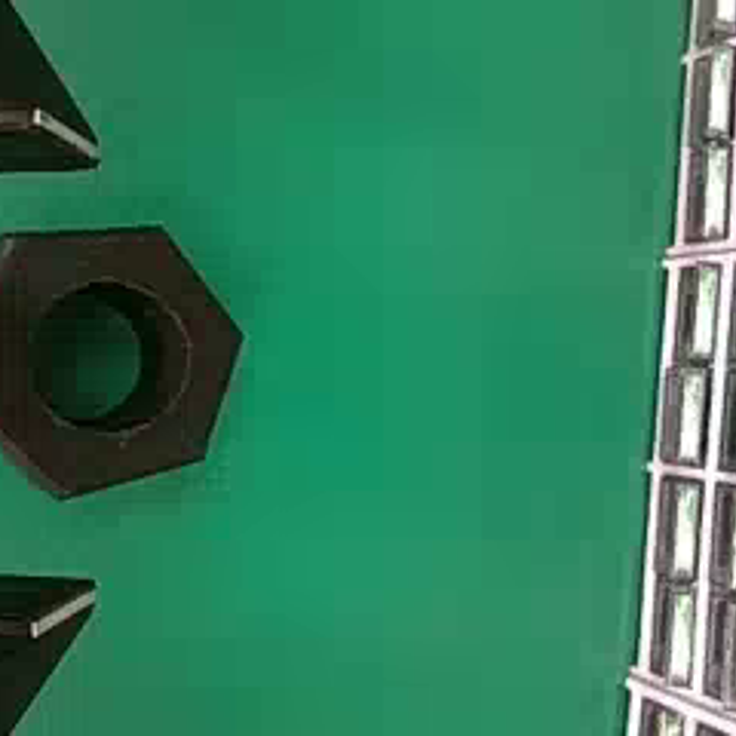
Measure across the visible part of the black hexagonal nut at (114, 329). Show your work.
Physical span ≈ 8.2 cm
Endpoints: (6, 449), (181, 257)
Span in the image = sqrt((181 - 6)^2 + (449 - 257)^2) = 260 px
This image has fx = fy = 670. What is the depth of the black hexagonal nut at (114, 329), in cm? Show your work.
Depth = focal length * physical span / span in the image = 670 * 8.2 / 260 = 21.1 cm
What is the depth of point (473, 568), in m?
0.410
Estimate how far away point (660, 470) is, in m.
0.506
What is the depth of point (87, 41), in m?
0.269
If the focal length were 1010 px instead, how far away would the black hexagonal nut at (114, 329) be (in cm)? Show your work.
Depth = focal length * physical span / span in the image = 1010 * 8.2 / 260 = 31.9 cm
